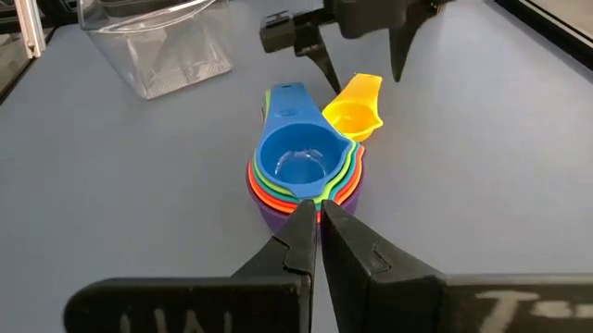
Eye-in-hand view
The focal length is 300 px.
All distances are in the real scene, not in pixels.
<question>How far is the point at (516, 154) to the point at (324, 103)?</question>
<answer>Just about 18.2cm.</answer>
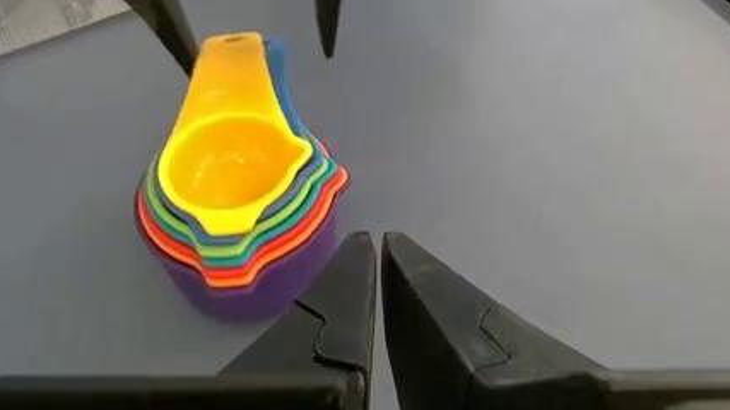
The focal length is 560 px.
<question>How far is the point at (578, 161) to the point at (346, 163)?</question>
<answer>Just about 11.9cm.</answer>
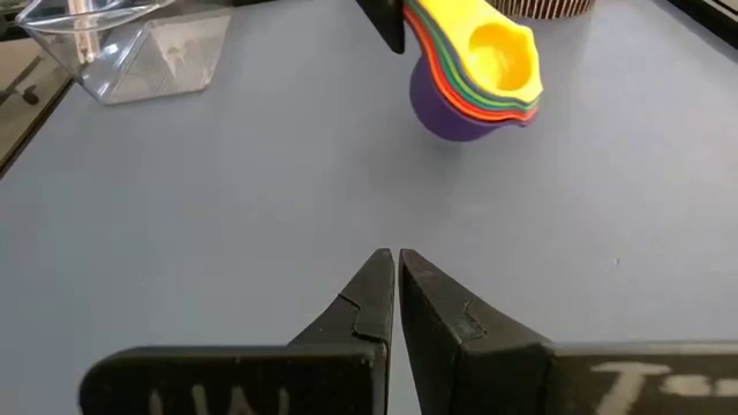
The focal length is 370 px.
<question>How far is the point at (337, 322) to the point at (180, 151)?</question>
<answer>Just about 33.3cm.</answer>
